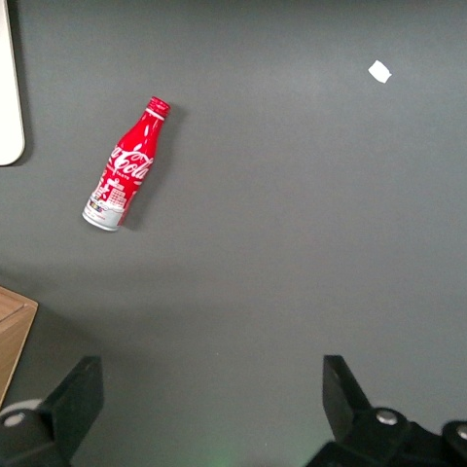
Is the coke bottle seen at 131,160 more than 8 centimetres in width? Answer yes or no.
No.

What's the span of the coke bottle seen at 131,160 along its longest direction? Roughly is fine. Don't use digits.
Nineteen centimetres.

